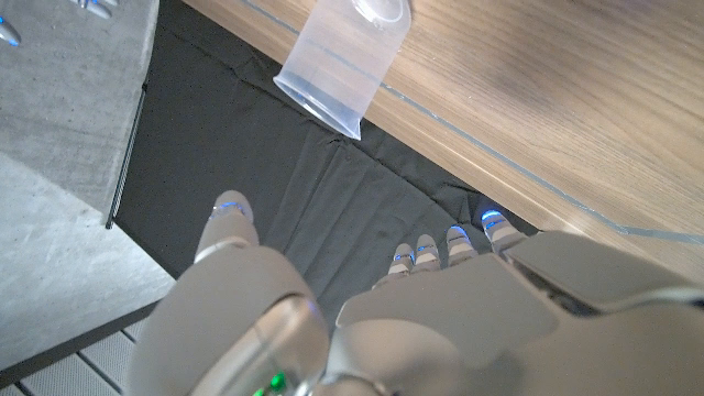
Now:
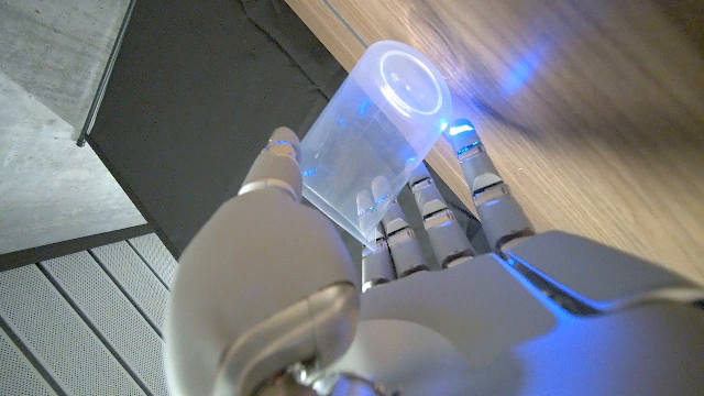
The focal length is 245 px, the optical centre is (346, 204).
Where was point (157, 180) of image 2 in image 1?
[181, 240]
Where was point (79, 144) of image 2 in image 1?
[108, 227]
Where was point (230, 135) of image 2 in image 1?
[240, 180]
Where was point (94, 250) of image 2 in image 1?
[127, 329]
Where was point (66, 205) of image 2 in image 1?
[99, 289]
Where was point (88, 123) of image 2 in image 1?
[114, 206]
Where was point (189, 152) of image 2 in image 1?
[206, 205]
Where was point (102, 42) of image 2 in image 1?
[121, 133]
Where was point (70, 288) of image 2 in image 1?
[110, 371]
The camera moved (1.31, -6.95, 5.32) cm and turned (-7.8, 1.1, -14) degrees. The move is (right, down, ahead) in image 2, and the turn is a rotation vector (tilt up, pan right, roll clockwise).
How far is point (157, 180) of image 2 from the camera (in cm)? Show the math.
Same point in image 1: (181, 240)
Lens distortion: small
Corrected for the turn = (181, 240) rotated by (7.8, -1.1, 14) degrees = (174, 165)
Shift in x = 174 - 157 = 17 px
Pixels from centre = 174 - 346 = -172 px
Depth = (focal length * move right - pixels from centre * move ahead) / shift = (245 * 1.31 - (-172) * 5.32) / 17 = (320.95 - (-915.04)) / 17 = 1235.99 / 17 = 72.7 cm
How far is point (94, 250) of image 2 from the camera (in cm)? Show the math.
Same point in image 1: (127, 329)
Lens distortion: small, but non-square pixels can throw off triangulation
Depth by eye ≈ 102.5 cm
